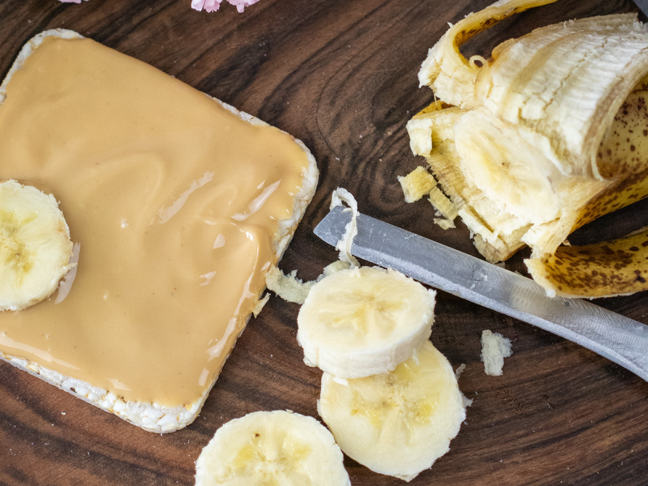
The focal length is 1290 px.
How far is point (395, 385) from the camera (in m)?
0.308
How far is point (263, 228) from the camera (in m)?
0.318
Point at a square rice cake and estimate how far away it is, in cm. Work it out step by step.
Pixel: (126, 226)
Endpoints: (99, 44), (153, 431)
Apparent span = √((153 − 99)² + (431 − 44)²) = 391 px
Physical span ≈ 9.7 cm
Distance from the camera = focal length × physical span / apparent span = 1290 × 9.7 / 391 = 32.0 cm
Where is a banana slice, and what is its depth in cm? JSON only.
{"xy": [269, 482], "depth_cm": 30.4}
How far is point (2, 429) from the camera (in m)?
0.317
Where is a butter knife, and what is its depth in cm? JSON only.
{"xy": [512, 296], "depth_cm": 31.4}
